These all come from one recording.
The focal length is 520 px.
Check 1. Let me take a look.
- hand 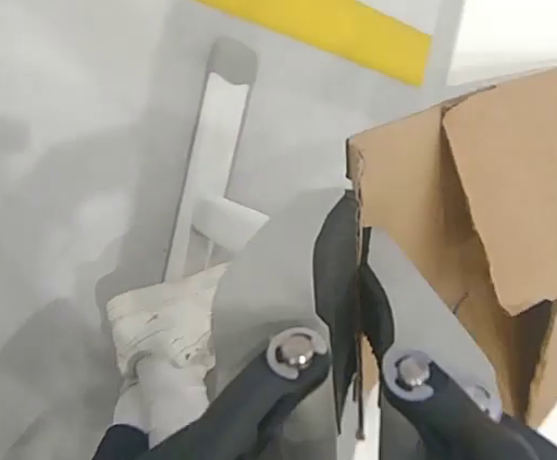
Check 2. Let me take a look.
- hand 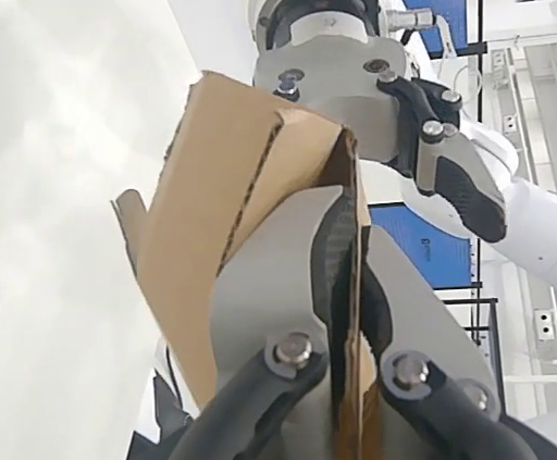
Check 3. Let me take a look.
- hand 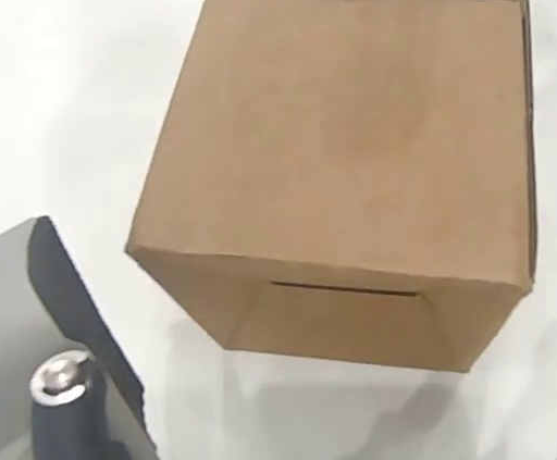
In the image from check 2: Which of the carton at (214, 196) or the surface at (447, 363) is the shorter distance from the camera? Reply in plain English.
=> That would be the surface at (447, 363).
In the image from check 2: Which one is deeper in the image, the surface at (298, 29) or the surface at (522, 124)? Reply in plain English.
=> The surface at (522, 124), by depth.
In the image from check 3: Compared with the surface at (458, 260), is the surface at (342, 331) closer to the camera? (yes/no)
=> no
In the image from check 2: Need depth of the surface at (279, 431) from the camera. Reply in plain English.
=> Its depth is about 8.4 cm.
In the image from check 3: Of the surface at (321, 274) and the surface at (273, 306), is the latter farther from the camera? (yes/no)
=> yes
